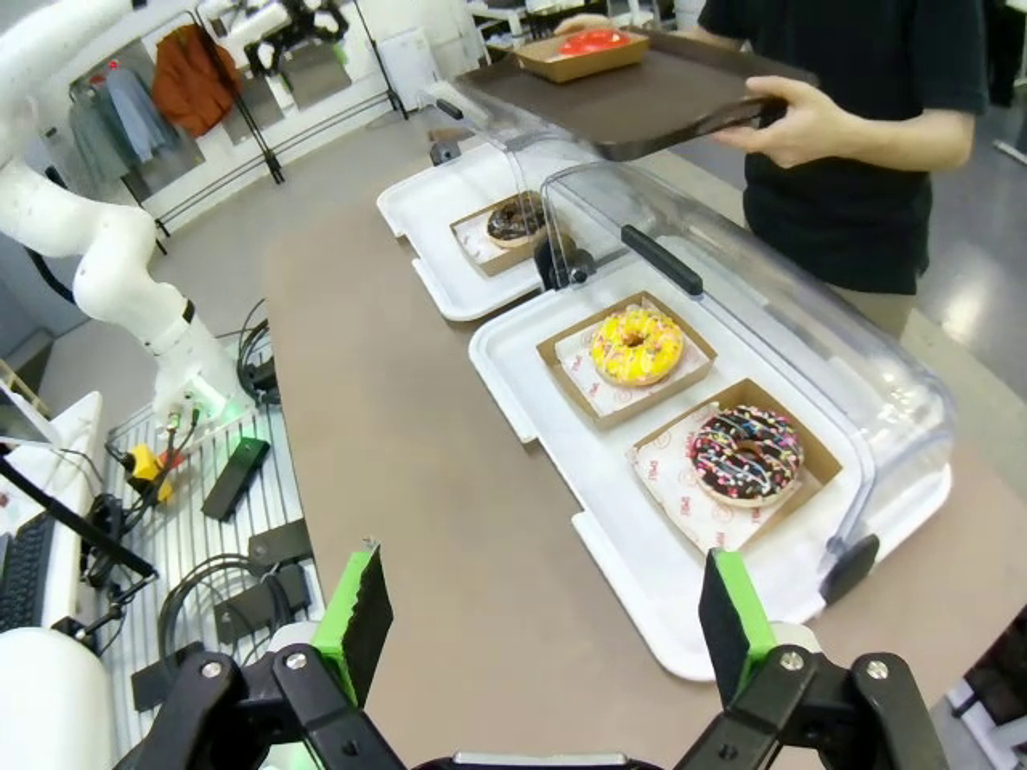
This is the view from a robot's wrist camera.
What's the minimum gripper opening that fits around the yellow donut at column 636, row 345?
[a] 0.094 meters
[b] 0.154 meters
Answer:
a
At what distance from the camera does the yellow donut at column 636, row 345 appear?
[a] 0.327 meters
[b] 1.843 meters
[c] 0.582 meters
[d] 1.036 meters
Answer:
c
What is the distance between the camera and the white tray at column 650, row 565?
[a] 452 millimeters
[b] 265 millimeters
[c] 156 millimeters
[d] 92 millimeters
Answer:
a
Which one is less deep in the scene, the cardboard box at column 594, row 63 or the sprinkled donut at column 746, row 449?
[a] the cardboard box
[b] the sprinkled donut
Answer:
b
